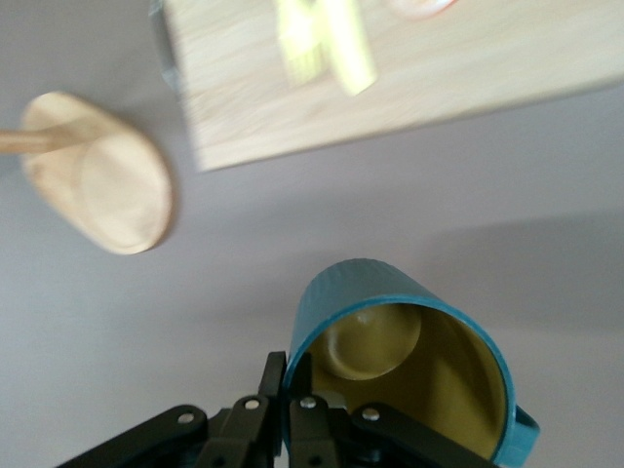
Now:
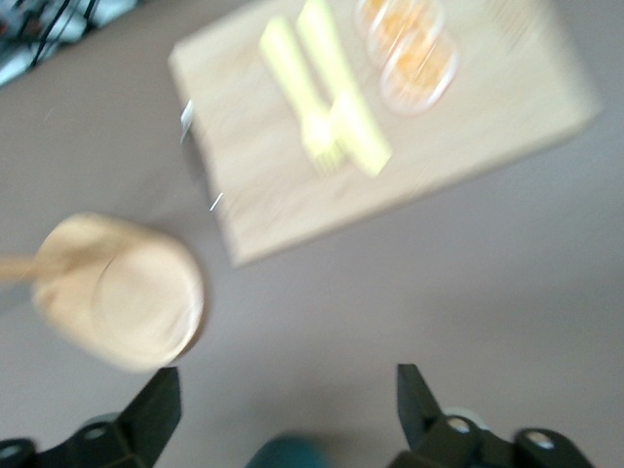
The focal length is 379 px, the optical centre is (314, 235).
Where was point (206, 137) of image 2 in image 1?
[176, 16]
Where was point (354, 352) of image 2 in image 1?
[305, 281]
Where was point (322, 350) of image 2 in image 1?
[275, 272]
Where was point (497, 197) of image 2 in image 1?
[492, 147]
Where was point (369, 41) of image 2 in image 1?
out of view
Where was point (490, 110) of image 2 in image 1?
[513, 29]
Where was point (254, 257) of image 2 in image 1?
[220, 167]
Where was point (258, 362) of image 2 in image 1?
[217, 270]
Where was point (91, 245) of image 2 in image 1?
[68, 124]
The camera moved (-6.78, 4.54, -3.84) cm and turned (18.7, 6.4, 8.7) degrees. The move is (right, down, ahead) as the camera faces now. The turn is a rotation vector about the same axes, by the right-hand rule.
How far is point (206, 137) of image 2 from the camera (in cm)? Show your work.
Same point in image 1: (176, 16)
Lens distortion: small
Without the rotation = (176, 16) rotated by (-18.7, -6.4, -8.7) degrees = (124, 176)
Shift in x = 124 - 206 = -82 px
Pixels from centre = 124 - 314 = -190 px
Depth = (focal length · move right - pixels from centre · move ahead) / shift = (379 · (-6.78) - (-190) · (-3.84)) / (-82) = (-2569.62 - 729.6) / (-82) = -3299.22 / (-82) = 40.2 cm
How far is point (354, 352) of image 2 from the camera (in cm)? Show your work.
Same point in image 1: (305, 281)
Lens distortion: small
Without the rotation = (305, 281) rotated by (-18.7, -6.4, -8.7) degrees = (277, 422)
Shift in x = 277 - 354 = -77 px
Pixels from centre = 277 - 314 = -37 px
Depth = (focal length · move right - pixels from centre · move ahead) / shift = (379 · (-6.78) - (-37) · (-3.84)) / (-77) = (-2569.62 - 142.08) / (-77) = -2711.7 / (-77) = 35.2 cm
